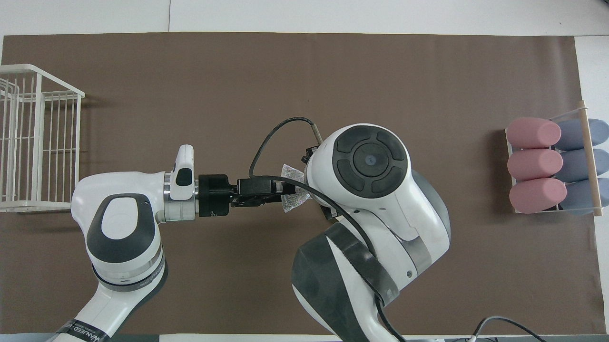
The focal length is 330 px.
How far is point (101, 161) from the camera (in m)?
0.86
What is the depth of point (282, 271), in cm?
83.2
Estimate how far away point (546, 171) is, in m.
0.71
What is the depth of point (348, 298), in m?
0.31
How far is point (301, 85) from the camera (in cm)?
88.3
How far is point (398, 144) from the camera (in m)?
0.30
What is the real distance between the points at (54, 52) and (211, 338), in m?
0.88
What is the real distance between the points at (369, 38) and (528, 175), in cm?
52.6
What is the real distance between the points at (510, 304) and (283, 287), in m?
0.57
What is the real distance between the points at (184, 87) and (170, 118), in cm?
9.3
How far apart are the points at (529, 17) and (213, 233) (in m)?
1.05
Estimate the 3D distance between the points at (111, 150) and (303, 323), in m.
0.67
